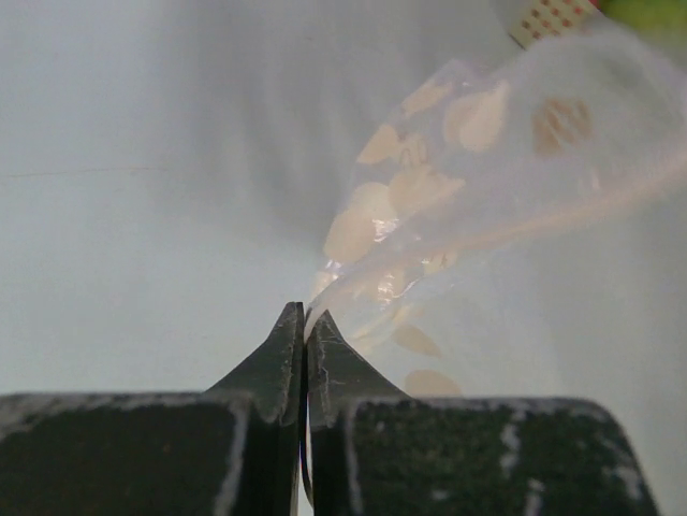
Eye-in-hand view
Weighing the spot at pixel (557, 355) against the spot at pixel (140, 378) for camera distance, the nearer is the spot at pixel (140, 378).
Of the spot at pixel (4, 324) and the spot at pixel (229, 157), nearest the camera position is the spot at pixel (4, 324).
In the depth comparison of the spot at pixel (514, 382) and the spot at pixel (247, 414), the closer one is the spot at pixel (247, 414).
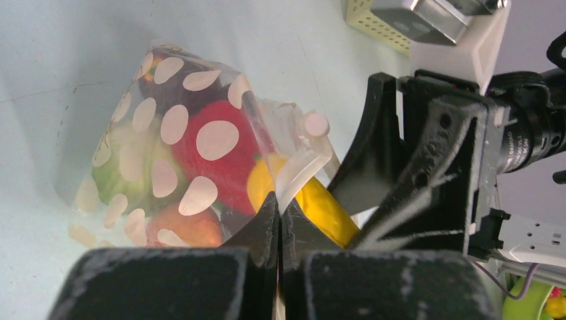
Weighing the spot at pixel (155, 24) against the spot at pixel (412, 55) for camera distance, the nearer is the spot at pixel (412, 55).
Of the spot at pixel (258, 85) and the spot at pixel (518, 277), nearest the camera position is the spot at pixel (258, 85).
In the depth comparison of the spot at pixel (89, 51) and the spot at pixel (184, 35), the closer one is the spot at pixel (89, 51).
